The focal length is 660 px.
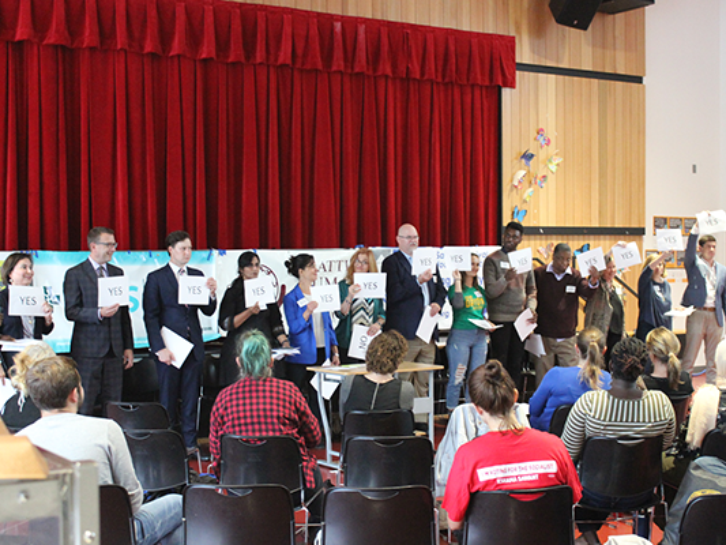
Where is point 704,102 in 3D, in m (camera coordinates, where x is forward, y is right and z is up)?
(9.80, 4.99, 2.48)

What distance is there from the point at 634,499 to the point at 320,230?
187 inches

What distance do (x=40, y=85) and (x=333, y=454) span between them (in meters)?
4.27

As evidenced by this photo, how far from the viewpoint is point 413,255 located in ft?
19.3

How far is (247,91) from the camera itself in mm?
6936

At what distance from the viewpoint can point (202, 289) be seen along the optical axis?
4.97m

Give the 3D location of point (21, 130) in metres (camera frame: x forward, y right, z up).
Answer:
(6.05, -3.17, 1.32)

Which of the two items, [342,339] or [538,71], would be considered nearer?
[342,339]

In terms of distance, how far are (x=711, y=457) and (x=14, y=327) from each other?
4391mm

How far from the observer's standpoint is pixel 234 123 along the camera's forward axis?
699cm

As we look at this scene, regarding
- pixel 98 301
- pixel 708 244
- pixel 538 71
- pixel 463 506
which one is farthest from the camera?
pixel 538 71

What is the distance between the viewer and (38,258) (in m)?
5.59

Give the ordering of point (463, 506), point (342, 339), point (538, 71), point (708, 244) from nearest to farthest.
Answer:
point (463, 506), point (342, 339), point (708, 244), point (538, 71)

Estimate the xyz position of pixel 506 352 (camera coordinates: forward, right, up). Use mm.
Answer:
(6570, 1410, -786)

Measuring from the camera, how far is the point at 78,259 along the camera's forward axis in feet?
18.7

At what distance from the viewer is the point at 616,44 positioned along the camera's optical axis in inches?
359

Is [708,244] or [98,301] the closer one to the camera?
[98,301]

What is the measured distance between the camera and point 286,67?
7.21 metres

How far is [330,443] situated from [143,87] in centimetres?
396

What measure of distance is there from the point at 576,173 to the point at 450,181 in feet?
6.31

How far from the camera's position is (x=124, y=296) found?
15.8 ft

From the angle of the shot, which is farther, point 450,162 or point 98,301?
point 450,162

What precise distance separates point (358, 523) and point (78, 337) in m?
3.24
